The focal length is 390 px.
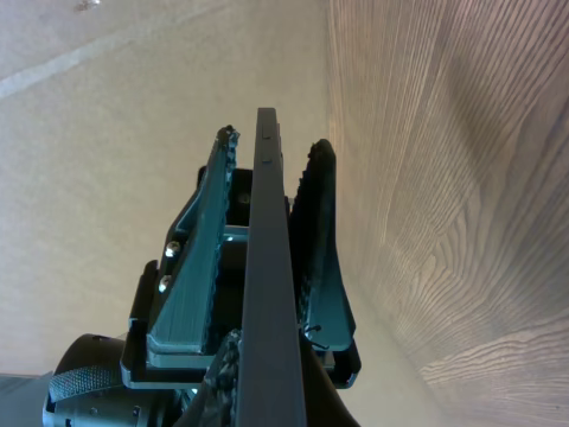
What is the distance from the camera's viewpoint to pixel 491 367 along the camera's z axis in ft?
1.655

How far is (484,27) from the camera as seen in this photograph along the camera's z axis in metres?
0.259

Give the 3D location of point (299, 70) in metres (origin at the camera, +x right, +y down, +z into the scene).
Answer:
(0.019, -0.184, 0.495)

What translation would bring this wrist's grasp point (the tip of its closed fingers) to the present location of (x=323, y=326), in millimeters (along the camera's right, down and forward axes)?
(16, 9, 52)

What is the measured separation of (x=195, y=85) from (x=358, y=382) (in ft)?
2.407

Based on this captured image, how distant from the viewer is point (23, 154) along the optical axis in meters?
0.391

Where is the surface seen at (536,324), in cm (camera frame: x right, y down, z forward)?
(24.2, 10.7, 37.1)

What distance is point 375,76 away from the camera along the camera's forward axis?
1.347 ft

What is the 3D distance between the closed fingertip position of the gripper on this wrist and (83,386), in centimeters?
16.1

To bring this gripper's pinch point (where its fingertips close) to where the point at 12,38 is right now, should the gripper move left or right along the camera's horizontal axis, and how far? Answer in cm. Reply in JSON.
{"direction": "left", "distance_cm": 21.9}

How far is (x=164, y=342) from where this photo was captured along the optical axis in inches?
5.42

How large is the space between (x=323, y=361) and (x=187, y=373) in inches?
2.14

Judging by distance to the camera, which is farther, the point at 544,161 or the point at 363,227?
the point at 363,227

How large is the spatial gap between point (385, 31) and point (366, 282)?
605mm

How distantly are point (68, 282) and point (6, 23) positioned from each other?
0.418m

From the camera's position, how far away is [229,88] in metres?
0.461

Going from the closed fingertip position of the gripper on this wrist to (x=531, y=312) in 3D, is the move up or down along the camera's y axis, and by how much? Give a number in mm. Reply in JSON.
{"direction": "down", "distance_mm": 60}

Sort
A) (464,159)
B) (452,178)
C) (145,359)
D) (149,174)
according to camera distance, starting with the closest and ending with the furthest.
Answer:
(145,359) < (464,159) < (452,178) < (149,174)

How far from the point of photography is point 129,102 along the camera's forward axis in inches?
16.03

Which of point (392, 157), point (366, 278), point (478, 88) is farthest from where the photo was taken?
point (366, 278)

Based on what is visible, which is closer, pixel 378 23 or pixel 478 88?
pixel 478 88

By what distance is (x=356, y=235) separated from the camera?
29.89 inches

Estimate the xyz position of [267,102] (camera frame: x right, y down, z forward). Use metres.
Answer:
(-0.023, -0.147, 0.510)

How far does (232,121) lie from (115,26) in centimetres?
19.3

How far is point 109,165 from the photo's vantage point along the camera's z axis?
1.510 ft

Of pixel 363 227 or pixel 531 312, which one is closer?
pixel 531 312

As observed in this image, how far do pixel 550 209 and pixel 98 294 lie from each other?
66.8cm
